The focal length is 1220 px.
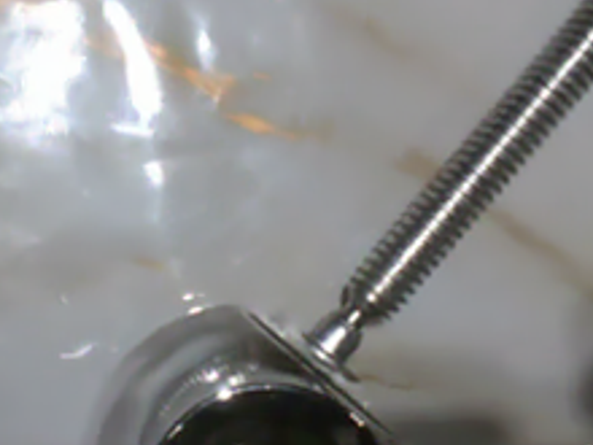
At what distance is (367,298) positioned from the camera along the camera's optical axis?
1.064 feet

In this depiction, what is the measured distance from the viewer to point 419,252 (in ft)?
1.071

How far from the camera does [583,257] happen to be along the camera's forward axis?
0.335 m

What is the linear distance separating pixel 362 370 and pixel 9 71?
12.3 cm

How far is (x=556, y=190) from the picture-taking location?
0.334 metres

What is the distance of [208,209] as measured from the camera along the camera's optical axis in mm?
323

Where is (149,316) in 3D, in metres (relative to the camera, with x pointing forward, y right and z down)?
(0.321, -0.039, 0.025)

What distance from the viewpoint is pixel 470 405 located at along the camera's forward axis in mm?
331

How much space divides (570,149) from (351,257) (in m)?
0.065

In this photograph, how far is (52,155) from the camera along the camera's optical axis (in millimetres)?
318

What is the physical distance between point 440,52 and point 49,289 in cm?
12.1

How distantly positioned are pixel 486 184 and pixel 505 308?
3.4cm

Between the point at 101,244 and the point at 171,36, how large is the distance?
0.190 ft

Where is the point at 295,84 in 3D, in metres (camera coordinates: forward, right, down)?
(0.326, -0.001, -0.036)

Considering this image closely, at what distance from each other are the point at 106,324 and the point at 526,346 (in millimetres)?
112

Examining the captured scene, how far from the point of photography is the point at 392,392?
32.9cm

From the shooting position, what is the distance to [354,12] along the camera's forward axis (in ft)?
1.078

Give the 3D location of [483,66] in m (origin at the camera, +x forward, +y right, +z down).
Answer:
(0.332, 0.049, -0.041)
